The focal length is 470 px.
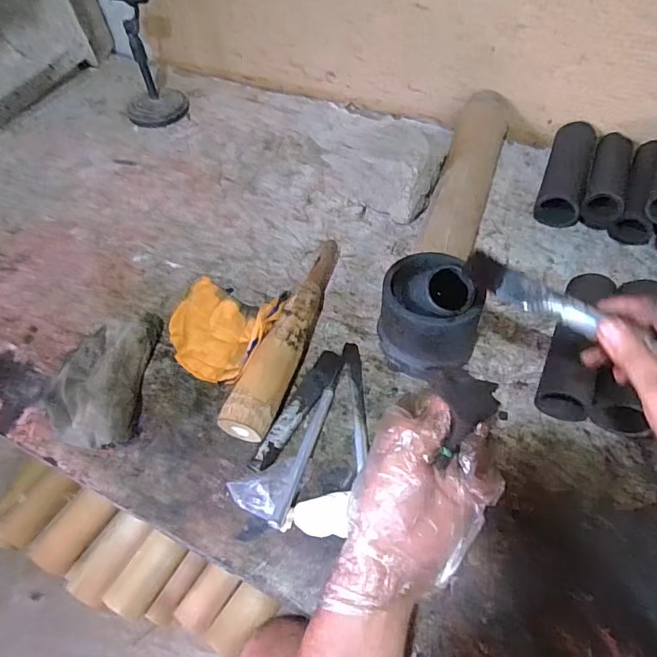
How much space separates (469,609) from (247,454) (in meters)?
0.247

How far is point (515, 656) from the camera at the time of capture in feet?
1.241

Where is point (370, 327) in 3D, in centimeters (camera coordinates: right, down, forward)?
(5.1, -0.2, 57.5)

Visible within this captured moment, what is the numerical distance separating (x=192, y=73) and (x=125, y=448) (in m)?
0.807

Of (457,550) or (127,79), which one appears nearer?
(457,550)

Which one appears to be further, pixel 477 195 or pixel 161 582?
pixel 161 582

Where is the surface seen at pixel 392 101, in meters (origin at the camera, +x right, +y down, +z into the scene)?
(0.114, -0.401, 0.813)

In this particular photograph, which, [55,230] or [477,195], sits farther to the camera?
[55,230]

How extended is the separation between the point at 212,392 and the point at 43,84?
0.772 m

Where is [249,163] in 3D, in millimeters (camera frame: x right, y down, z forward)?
(-131, -274, 773)

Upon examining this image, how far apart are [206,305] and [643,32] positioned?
65.8cm

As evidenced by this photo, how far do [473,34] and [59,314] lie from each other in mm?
700

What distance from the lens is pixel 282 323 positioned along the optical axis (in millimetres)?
527

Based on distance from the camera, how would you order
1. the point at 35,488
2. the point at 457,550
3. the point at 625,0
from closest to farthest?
the point at 457,550 < the point at 625,0 < the point at 35,488

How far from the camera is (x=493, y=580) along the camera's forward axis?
0.410 meters

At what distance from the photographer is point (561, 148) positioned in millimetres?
695

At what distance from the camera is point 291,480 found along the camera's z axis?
0.450 meters

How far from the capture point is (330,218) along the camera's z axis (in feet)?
2.273

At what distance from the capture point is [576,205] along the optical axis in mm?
619

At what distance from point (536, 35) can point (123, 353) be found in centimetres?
68.7

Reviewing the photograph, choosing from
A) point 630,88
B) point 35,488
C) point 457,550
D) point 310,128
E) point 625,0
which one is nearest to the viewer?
point 457,550

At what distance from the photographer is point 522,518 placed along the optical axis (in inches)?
17.14

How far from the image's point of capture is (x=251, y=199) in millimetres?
725
